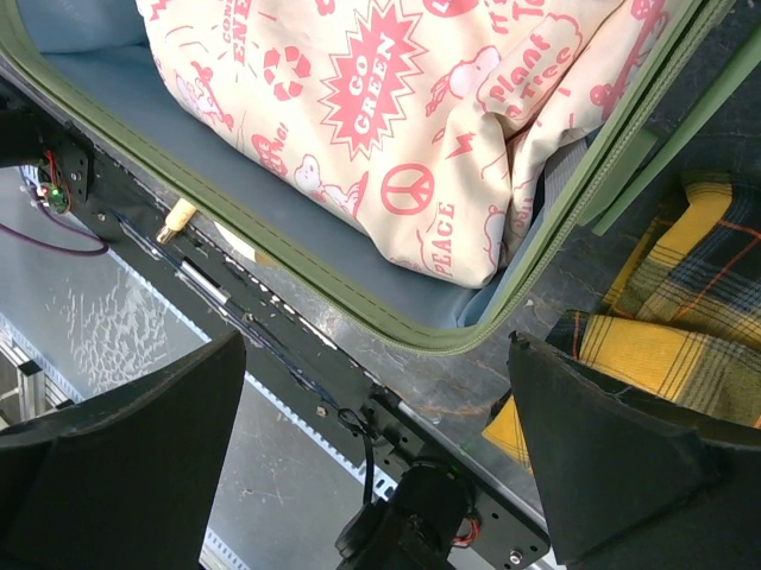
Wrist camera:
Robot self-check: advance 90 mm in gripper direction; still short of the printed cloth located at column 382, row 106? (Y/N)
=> Y
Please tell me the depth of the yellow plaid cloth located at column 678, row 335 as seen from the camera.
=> The camera's distance to the yellow plaid cloth located at column 678, row 335 comes out to 251 mm.
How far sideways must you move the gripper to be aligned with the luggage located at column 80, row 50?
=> The sideways correction needed to align the end effector with the luggage located at column 80, row 50 is 232 mm to the left.
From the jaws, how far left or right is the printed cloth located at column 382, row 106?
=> The left/right displacement of the printed cloth located at column 382, row 106 relative to the tool tip is 3 mm to the right.
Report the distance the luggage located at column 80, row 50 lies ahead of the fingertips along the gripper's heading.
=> Counting only the direction the gripper points, the luggage located at column 80, row 50 is ahead of the jaw tips by 290 mm.
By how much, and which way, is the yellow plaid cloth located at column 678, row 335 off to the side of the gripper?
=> The lateral move that lines the hand up with the yellow plaid cloth located at column 678, row 335 is 165 mm to the right.
